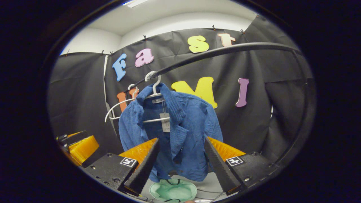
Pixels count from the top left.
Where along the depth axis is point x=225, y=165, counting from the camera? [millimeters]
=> Close to 62 millimeters.
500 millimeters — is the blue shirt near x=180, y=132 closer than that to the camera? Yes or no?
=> yes
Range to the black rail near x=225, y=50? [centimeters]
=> The camera is 12.1 centimeters from the black rail near x=225, y=50.
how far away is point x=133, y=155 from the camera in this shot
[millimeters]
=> About 83 millimeters from the camera.
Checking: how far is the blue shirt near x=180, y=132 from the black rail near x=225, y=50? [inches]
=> It comes to 10.2 inches.
